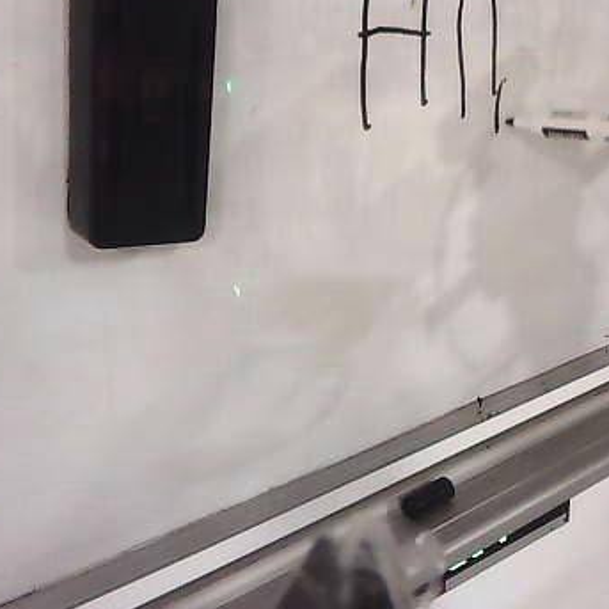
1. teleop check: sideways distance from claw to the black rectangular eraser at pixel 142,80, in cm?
10.0 centimeters left
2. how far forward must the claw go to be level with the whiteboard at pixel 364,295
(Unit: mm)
approx. 316 millimeters
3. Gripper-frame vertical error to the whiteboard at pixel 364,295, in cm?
16.6 centimeters down
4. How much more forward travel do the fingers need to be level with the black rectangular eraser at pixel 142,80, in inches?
approx. 9.5 inches
